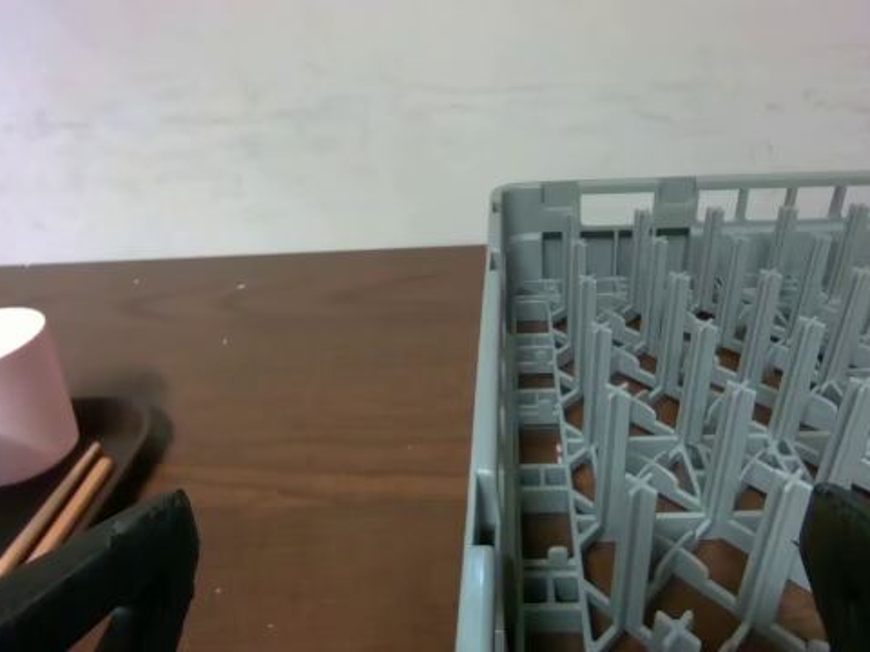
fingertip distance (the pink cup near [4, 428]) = 35.2 cm
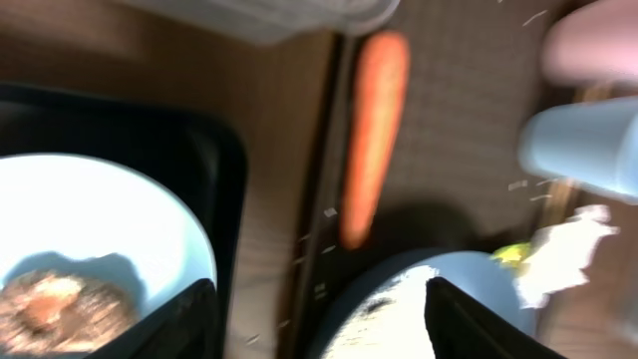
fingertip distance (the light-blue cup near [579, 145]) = 24.9 cm
